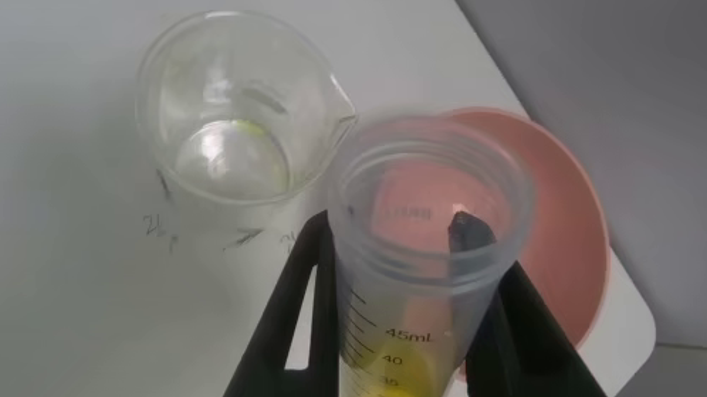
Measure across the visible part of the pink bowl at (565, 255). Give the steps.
True size ≈ 12.8 cm
Opposite edges: (499, 109), (599, 309)
Size in the image = √((599 − 499)² + (309 − 109)²) = 224 px
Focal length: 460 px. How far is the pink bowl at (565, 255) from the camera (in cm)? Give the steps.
Distance from the camera = focal length × true size ÷ size in the image = 460 × 12.8 ÷ 224 = 26.3 cm
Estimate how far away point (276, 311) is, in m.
0.09
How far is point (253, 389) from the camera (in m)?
0.07
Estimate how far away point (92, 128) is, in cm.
25.8
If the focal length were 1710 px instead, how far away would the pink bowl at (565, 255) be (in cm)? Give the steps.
Distance from the camera = focal length × true size ÷ size in the image = 1710 × 12.8 ÷ 224 = 97.7 cm
